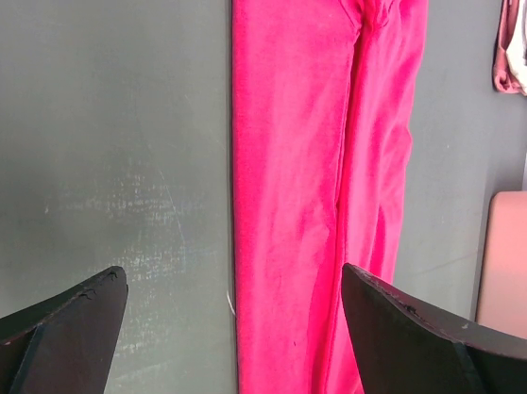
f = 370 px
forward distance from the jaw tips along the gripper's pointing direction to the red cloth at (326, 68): 16.5 cm
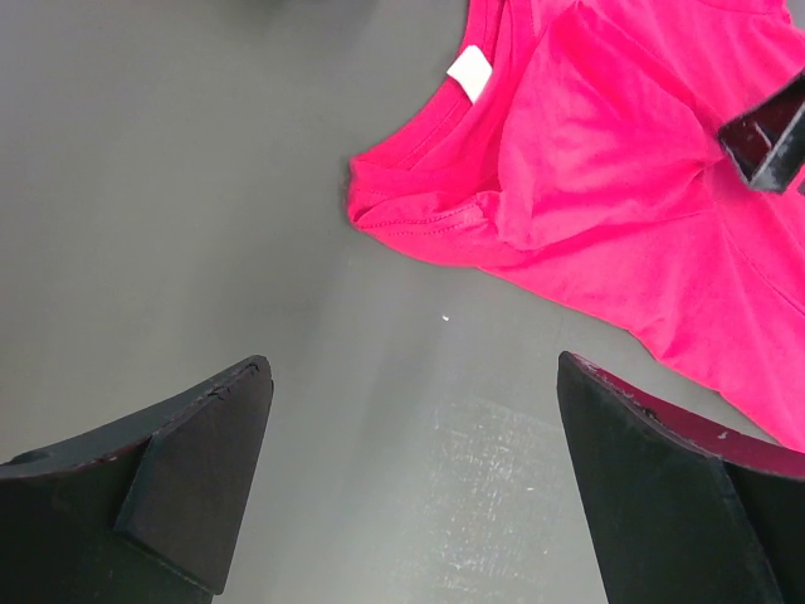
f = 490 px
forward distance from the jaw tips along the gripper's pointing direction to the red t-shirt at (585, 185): 19.3 cm
